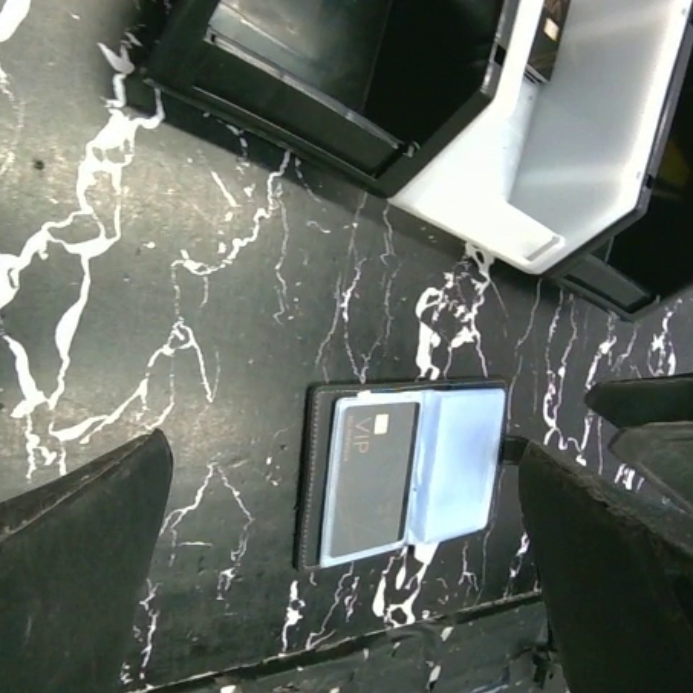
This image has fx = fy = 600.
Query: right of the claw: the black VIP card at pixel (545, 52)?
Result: Yes
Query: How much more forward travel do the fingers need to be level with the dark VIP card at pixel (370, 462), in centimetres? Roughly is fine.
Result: Approximately 9 centimetres.
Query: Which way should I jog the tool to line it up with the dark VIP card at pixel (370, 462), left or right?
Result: Right, no doubt.
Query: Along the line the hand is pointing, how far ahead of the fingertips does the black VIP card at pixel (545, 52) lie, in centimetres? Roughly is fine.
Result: About 29 centimetres along the axis.
